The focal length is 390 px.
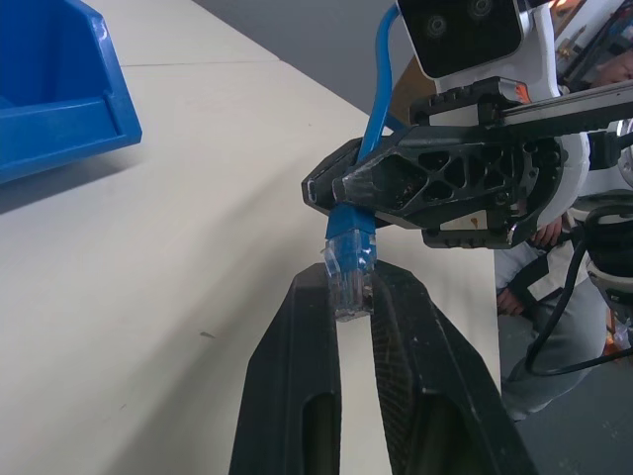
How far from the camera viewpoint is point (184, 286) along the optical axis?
7.60 inches

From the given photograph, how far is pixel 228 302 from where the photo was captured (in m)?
0.199

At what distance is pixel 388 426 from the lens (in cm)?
7.4

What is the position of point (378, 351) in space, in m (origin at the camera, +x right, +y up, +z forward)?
(0.012, -0.023, 0.079)

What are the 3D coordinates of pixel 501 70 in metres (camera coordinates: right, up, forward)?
(0.070, 0.063, 0.145)

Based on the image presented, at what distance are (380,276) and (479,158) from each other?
0.211 ft

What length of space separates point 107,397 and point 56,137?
0.372 ft

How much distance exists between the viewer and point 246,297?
20.7cm

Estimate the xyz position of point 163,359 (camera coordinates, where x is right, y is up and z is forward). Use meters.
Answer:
(-0.063, -0.050, 0.160)

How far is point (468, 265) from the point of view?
0.375 m

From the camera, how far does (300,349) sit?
0.065 metres

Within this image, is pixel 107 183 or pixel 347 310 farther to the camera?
pixel 107 183

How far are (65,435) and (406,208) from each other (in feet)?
0.430

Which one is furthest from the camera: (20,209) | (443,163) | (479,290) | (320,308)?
(479,290)

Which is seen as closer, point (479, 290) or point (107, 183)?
point (107, 183)

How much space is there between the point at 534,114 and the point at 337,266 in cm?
7.7

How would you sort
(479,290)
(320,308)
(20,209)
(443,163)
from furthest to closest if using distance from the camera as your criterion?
1. (479,290)
2. (20,209)
3. (443,163)
4. (320,308)

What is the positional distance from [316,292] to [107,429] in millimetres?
105

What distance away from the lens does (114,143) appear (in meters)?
0.196

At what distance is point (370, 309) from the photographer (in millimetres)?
88

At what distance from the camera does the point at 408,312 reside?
71mm

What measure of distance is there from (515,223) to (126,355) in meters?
0.159
